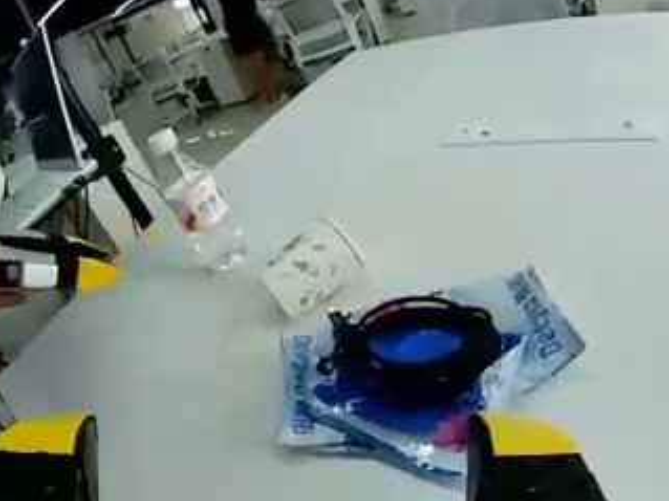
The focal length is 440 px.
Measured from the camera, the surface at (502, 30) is 37in away.
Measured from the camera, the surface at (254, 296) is 18in away.
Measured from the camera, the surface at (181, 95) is 175in away.
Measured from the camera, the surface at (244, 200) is 26in away.
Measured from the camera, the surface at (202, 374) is 15in away.
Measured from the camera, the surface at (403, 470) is 10in away.
